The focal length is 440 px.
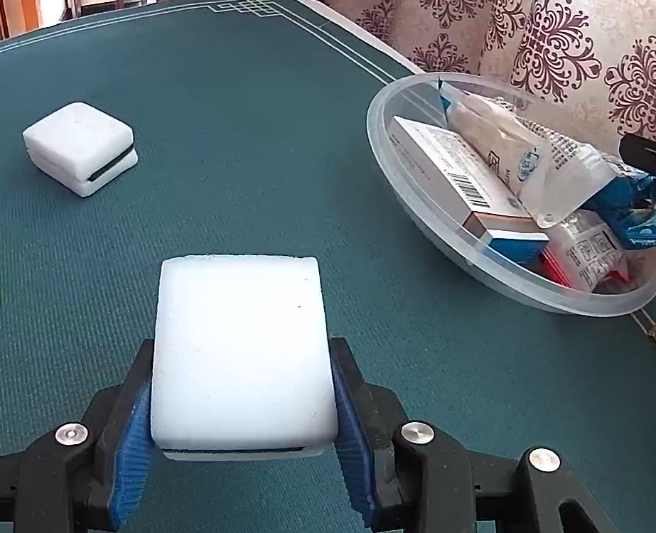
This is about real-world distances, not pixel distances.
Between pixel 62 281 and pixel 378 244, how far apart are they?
16.3cm

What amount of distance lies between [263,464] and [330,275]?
0.320 ft

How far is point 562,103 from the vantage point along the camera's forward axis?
0.369m

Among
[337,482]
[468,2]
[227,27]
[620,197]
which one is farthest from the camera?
[468,2]

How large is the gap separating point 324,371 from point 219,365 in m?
0.025

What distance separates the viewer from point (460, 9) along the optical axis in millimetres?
550

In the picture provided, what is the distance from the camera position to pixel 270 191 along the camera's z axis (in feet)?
0.813

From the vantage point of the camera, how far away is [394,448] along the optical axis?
0.273 feet

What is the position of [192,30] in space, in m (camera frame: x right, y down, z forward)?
(-0.131, -0.240, 0.384)

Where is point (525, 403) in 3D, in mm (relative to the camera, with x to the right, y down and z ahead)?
(96, 65, 187)

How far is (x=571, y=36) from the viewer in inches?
12.76

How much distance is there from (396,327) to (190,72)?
26.6cm

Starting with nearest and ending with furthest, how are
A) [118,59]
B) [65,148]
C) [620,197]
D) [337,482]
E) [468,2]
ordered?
[337,482] → [65,148] → [620,197] → [118,59] → [468,2]

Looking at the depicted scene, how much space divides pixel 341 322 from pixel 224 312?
9.8cm

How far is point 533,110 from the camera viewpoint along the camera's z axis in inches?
12.94

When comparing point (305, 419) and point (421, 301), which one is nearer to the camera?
point (305, 419)

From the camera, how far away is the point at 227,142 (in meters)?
0.271

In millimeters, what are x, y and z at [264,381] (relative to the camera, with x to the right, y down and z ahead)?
(-14, 27, 100)

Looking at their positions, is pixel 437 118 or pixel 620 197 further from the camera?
pixel 437 118

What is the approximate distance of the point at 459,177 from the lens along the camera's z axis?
22.9 cm

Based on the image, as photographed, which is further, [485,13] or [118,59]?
[485,13]

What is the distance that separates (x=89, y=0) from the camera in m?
2.309

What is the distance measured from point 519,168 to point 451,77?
0.387 feet
